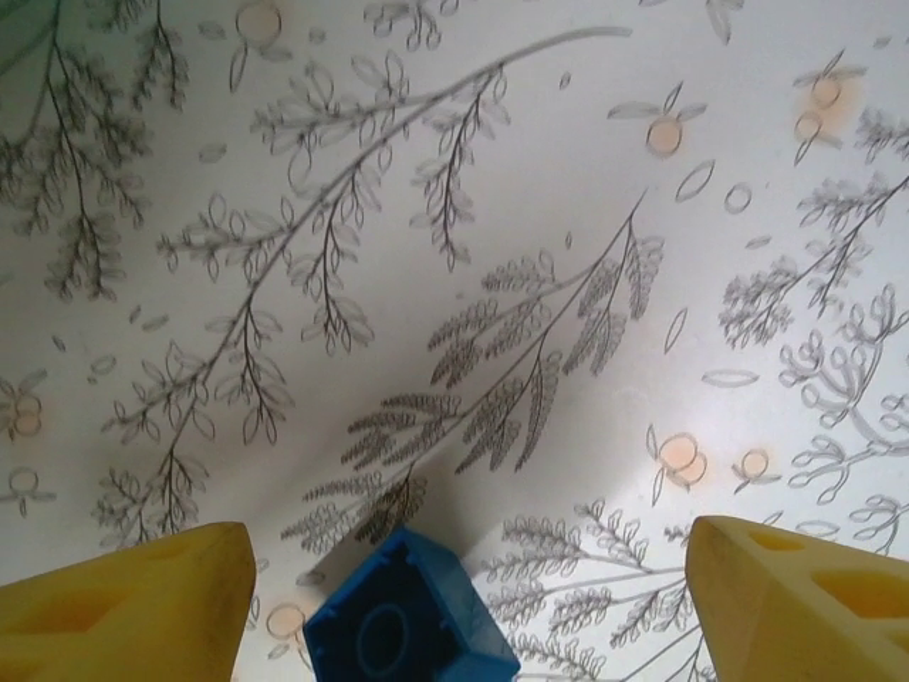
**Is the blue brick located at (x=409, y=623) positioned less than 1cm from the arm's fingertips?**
no

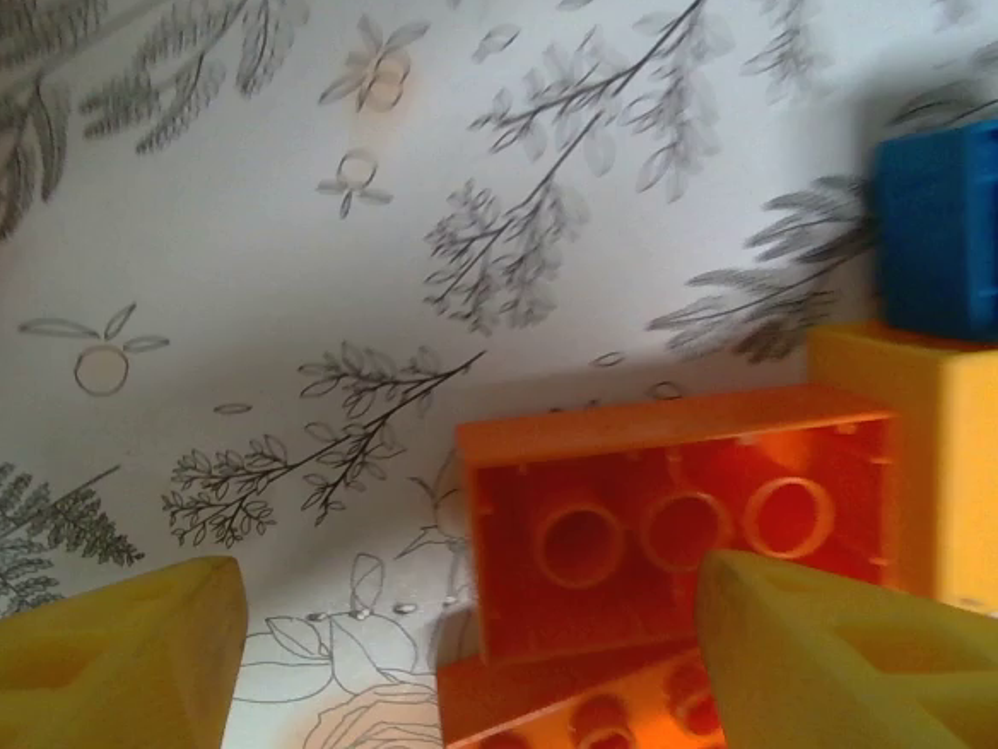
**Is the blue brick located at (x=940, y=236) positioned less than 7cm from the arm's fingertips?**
no

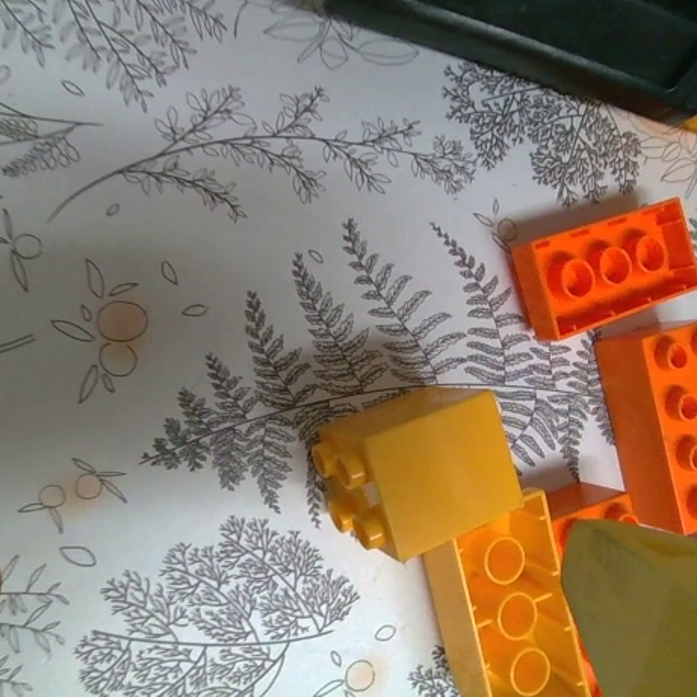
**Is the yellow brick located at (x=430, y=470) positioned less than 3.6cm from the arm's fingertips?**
no

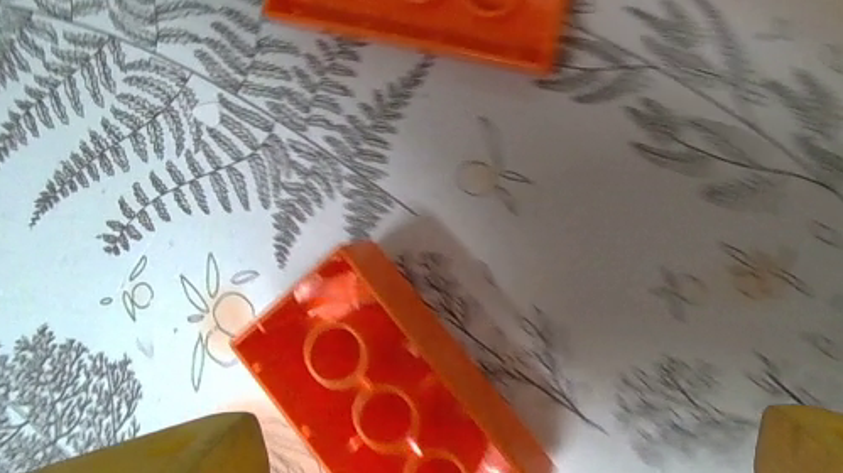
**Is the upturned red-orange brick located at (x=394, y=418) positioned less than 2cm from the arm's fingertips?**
no

